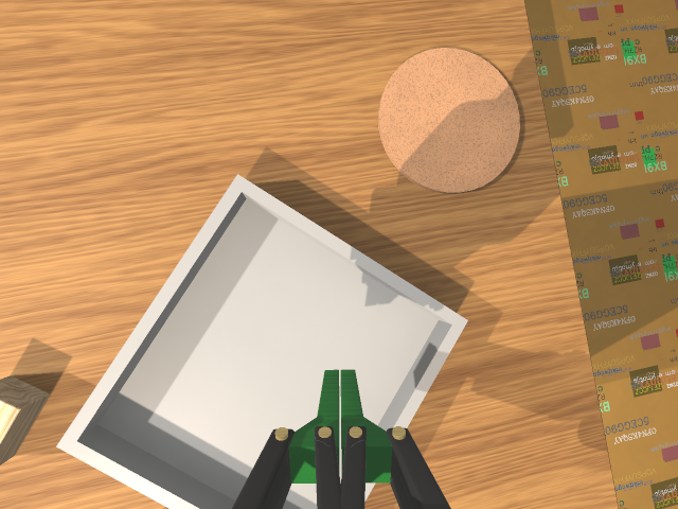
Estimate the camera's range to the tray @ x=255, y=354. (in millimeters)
roughly 212 millimeters
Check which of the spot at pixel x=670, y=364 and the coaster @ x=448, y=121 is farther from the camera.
the spot at pixel x=670, y=364
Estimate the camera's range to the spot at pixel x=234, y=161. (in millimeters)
roughly 218 millimeters
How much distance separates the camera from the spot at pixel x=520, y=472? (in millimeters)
roughly 231 millimeters
